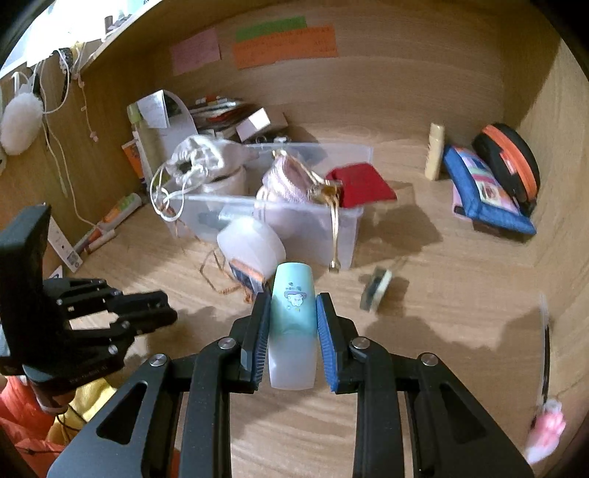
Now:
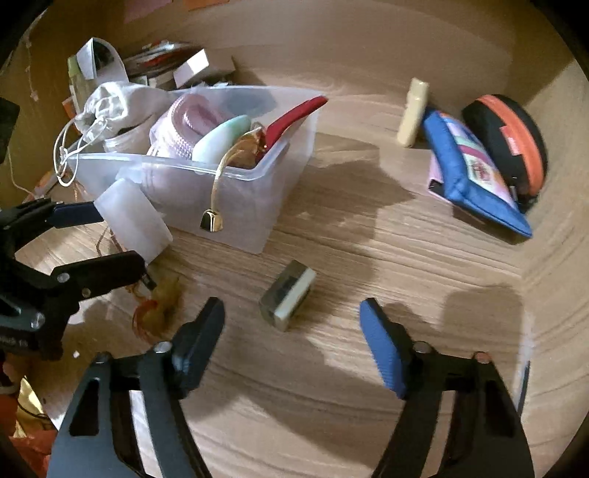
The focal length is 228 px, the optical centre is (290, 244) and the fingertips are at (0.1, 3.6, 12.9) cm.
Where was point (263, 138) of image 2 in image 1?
[342, 186]
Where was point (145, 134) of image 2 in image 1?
[240, 182]
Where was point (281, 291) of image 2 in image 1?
[374, 285]
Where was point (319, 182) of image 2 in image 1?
[375, 216]
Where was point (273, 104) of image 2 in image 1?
[324, 156]
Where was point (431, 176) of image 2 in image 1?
[455, 202]
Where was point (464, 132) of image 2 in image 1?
[474, 162]
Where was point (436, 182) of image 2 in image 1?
[458, 207]
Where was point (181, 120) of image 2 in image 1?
[287, 174]
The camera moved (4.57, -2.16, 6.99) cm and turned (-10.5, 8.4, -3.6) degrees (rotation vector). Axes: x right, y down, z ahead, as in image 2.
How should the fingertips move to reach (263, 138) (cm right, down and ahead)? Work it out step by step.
In image 1: (342, 186)
Lens distortion: too large to triangulate
Depth by eye ≈ 12.4 cm
Right of the camera ≈ -1.6 cm
Down from the camera ≈ -6.3 cm
Offset = (right, down, depth) - fingertips = (-1.6, -6.3, 12.4) - (0.1, 3.6, 12.9) = (-1.7, -9.9, -0.5) cm
Between the fingers? no
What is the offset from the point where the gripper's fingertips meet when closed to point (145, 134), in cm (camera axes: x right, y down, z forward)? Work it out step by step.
In image 1: (240, 182)
Lens distortion: too large to triangulate
Depth by eye ≈ 16.9 cm
Right of the camera ≈ -14.1 cm
Down from the camera ≈ -10.7 cm
Offset = (right, down, depth) - fingertips = (-14.1, -10.7, 16.9) - (0.1, 3.6, 12.9) = (-14.2, -14.3, 4.0) cm
Between the fingers? no
